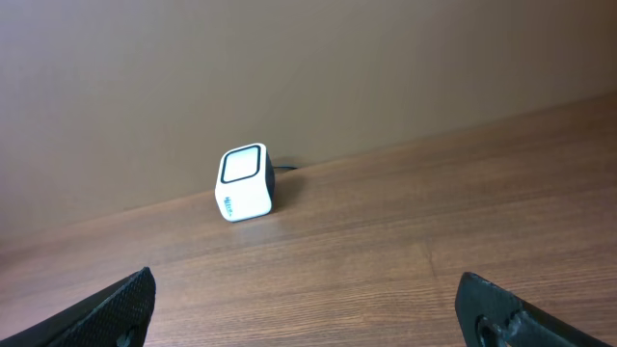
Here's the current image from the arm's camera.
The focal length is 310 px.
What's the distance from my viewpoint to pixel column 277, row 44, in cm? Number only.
54.7

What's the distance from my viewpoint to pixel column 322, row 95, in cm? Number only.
58.3

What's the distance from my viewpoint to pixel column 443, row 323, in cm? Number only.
26.6

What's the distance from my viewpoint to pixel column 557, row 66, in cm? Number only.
53.2

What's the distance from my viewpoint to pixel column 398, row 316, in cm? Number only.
28.5

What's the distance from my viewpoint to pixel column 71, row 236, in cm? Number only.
68.7

